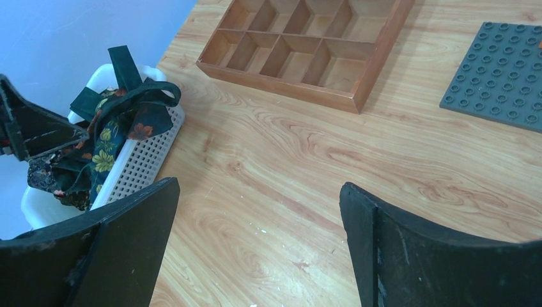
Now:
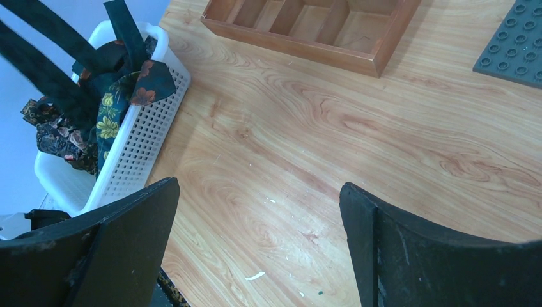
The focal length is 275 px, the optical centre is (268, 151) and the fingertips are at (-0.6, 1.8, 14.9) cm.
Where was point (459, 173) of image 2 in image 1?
[436, 197]
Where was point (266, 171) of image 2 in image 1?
[257, 202]
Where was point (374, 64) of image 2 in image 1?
[354, 101]
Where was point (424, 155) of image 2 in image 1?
[403, 182]
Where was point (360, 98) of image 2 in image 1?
[344, 132]
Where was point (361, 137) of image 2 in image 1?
[346, 168]
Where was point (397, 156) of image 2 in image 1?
[379, 184]
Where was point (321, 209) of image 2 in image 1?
[311, 237]
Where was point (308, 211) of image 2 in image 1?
[298, 240]
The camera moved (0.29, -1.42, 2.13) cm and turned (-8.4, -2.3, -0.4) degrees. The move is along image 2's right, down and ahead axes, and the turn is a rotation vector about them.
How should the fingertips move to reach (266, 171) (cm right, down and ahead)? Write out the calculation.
Match in image 1: (257, 202)
Lens distortion: small
With the camera's turn undone = (257, 202) rotated by (8.4, 2.3, 0.4) degrees = (268, 161)
Disparity in y = 161 - 171 = -10 px
Pixels from centre = 161 - 151 = 10 px
Depth = (focal length * move down - pixels from centre * move ahead) / disparity = (275 * (-1.42) - 10 * 2.13) / (-10) = (-390.5 - 21.3) / (-10) = -411.8 / (-10) = 41.2 cm
Right of the camera = (x - centre x) * depth / focal length = (266 - 268) * 41.2 / 275 = -0.3 cm
Down from the camera = (y - centre y) * depth / focal length = (171 - 151) * 41.2 / 275 = 3.0 cm
From the fingertips = (right, down, depth) - fingertips = (-0.3, 3.0, 41.2) - (-0.6, 1.8, 14.9) = (0.3, 1.2, 26.3) cm
Between the fingers? no
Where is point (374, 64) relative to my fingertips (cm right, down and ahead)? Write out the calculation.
Match in image 1: (354, 101)
Lens distortion: small
With the camera's turn undone = (354, 101) rotated by (8.4, 2.3, 0.4) degrees = (370, 58)
Disparity in y = 58 - 64 = -6 px, too small to triangulate
Depth by eye ≈ 33.1 cm
Right of the camera = (x - centre x) * depth / focal length = (374 - 268) * 33.1 / 275 = 12.8 cm
Down from the camera = (y - centre y) * depth / focal length = (64 - 151) * 33.1 / 275 = -10.5 cm
From the fingertips = (right, down, depth) - fingertips = (12.8, -10.5, 33.1) - (-0.6, 1.8, 14.9) = (13.4, -12.3, 18.2) cm
Between the fingers? no
